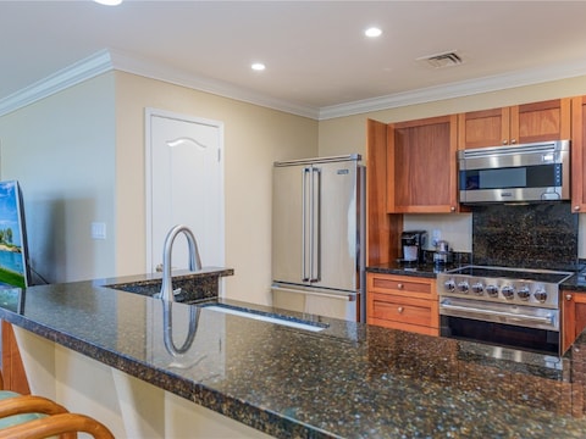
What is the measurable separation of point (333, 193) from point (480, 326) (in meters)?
1.56

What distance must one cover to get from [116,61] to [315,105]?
6.53 ft

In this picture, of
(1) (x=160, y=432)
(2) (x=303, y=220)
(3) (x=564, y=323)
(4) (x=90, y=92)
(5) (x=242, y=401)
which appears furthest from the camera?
(2) (x=303, y=220)

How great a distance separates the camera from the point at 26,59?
324 cm

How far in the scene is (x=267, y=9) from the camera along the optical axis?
240 centimetres

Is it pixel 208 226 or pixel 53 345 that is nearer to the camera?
pixel 53 345

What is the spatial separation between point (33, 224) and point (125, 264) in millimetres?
1533

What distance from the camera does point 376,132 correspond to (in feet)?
12.2

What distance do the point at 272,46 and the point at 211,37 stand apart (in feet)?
1.30

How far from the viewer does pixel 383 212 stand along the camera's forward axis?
3849 millimetres

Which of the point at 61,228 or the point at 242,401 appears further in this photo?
the point at 61,228

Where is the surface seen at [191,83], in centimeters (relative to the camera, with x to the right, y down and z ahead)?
(-80, -108, 358)

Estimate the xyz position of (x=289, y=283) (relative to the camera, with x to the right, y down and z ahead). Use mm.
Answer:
(-25, 594, 4160)

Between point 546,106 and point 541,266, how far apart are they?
3.89 feet

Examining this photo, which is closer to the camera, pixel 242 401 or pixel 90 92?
pixel 242 401

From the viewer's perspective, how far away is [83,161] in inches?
136

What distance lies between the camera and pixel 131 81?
3238 millimetres

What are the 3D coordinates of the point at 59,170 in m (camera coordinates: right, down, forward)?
(-1.91, -0.41, 3.75)

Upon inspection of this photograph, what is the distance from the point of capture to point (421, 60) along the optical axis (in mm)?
3131

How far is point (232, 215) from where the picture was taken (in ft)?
13.0

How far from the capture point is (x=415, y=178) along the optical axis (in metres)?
3.73

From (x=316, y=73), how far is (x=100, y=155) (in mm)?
1716

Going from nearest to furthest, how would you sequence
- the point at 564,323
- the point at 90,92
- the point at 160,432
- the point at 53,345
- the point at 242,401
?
the point at 242,401, the point at 160,432, the point at 53,345, the point at 564,323, the point at 90,92
